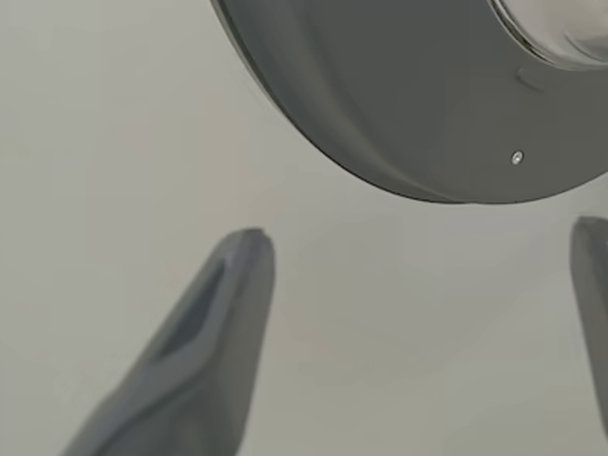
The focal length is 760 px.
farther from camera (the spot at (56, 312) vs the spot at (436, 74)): spot at (56, 312)
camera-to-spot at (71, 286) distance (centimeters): 75.7
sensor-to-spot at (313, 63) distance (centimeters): 26.1
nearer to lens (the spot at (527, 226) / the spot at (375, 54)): spot at (375, 54)
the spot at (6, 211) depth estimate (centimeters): 83.9
